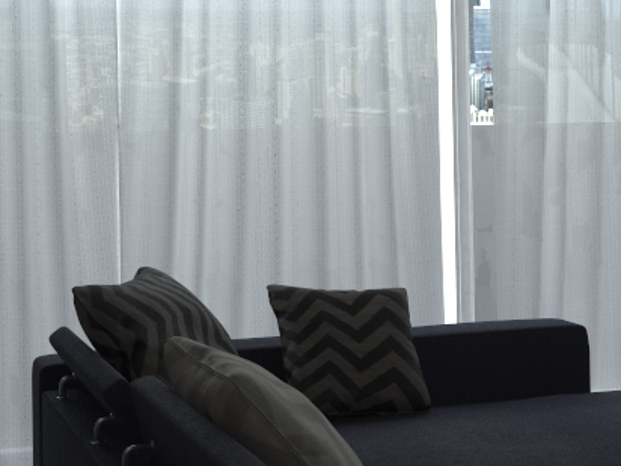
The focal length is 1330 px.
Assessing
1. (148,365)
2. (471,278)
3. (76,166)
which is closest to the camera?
(148,365)

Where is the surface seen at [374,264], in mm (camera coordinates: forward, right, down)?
(4537, 217, 105)

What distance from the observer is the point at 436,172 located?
456cm

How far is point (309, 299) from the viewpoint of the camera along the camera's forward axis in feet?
12.2

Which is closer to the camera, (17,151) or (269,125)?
(17,151)

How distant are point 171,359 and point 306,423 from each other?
392 mm

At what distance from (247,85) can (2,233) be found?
2.96 feet

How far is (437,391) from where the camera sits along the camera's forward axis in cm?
390

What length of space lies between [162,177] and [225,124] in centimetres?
28

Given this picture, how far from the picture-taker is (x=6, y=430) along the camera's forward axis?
13.7 feet

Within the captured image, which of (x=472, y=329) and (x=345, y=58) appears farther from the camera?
(x=345, y=58)

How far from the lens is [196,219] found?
4.29 m

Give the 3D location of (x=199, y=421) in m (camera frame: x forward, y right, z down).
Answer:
(2.30, -0.19, 0.32)

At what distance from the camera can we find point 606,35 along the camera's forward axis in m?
4.72

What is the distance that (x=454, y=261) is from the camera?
15.4ft

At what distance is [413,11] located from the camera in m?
4.51

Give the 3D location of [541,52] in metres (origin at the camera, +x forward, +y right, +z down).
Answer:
(4.55, 0.80, -0.62)

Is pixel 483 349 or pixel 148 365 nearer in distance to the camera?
pixel 148 365

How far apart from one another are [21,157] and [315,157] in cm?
95

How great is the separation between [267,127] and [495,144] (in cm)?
80

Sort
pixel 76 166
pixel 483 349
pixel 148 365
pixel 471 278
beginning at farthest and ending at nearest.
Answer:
1. pixel 471 278
2. pixel 76 166
3. pixel 483 349
4. pixel 148 365

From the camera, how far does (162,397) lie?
253 centimetres

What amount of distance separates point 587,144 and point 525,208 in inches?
13.0
